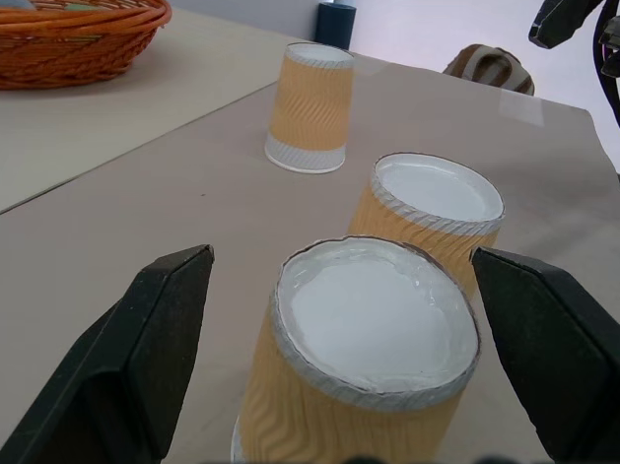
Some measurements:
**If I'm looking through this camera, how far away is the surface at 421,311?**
approximately 91 millimeters

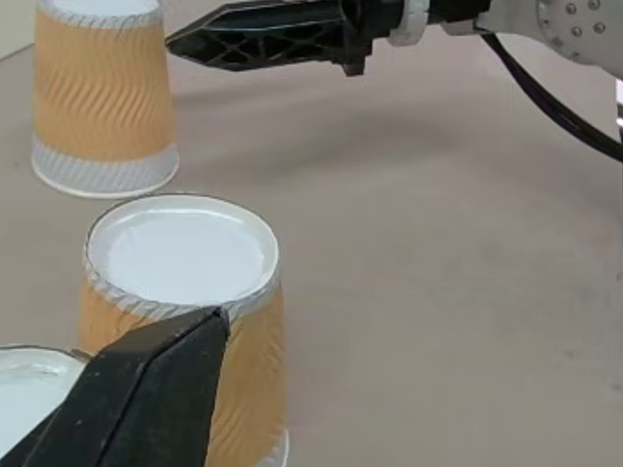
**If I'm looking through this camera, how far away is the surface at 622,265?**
approximately 355 millimeters

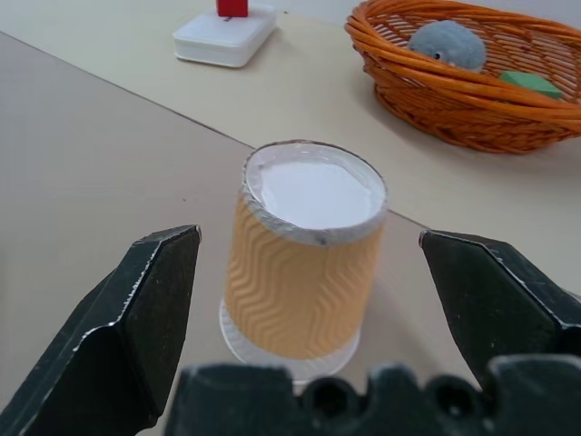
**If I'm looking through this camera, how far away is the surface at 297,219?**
approximately 114 millimeters

